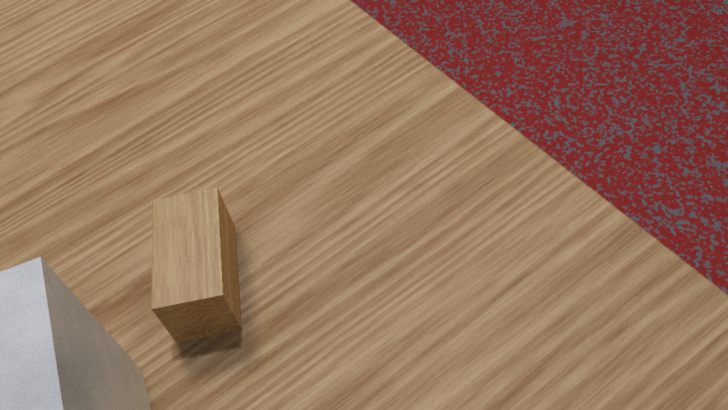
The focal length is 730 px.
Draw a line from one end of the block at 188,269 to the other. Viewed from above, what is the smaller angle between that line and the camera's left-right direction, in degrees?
81
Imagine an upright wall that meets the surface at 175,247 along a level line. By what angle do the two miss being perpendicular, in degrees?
0
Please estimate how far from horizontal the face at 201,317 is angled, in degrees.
90
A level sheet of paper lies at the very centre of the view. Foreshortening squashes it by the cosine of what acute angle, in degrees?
37
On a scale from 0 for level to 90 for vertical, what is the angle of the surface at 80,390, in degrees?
90
